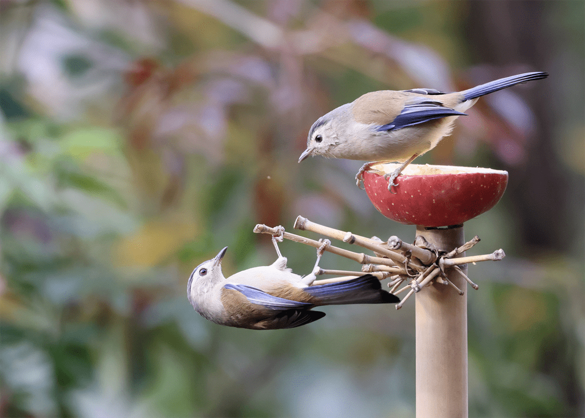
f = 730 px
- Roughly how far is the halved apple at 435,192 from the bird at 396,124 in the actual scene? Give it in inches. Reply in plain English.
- In the real scene, the halved apple at 435,192 and the bird at 396,124 are separated by 2.2 inches, point to point.
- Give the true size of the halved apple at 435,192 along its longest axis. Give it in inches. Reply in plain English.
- Measured end to end, the halved apple at 435,192 is approximately 2.9 inches.
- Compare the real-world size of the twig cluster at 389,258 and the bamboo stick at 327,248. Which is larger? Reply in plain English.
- The larger object between the twig cluster at 389,258 and the bamboo stick at 327,248 turns out to be the twig cluster.
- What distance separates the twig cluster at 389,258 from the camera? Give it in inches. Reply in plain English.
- From where the picture was taken, the twig cluster at 389,258 is about 15.7 inches away.
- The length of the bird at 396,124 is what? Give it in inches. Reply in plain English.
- A ruler laid along the bird at 396,124 would read about 6.1 inches.
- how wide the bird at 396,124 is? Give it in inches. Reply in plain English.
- Width-wise, the bird at 396,124 comes in at 2.2 inches.
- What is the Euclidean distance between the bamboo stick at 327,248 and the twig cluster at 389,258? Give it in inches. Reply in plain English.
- A straight line from the bamboo stick at 327,248 to the twig cluster at 389,258 would be 1.6 inches long.
